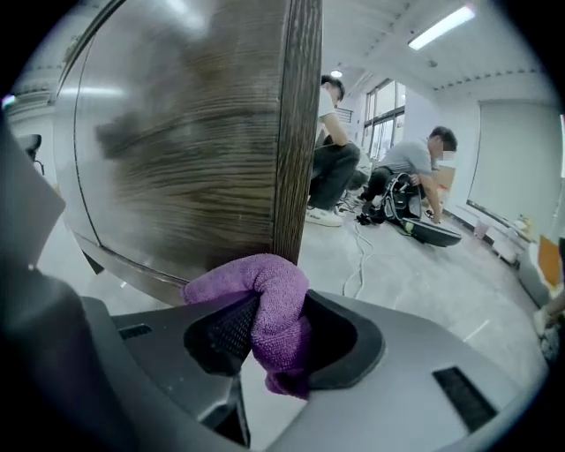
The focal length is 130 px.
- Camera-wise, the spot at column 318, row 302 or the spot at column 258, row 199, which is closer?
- the spot at column 318, row 302
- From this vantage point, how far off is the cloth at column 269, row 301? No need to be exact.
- ~8 cm
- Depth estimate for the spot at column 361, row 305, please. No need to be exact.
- ~7 cm
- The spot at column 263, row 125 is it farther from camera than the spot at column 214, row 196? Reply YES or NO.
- NO
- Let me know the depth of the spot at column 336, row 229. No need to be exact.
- ~70 cm
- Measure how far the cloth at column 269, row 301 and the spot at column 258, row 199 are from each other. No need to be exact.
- ~8 cm
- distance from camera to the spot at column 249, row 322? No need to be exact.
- ~8 cm
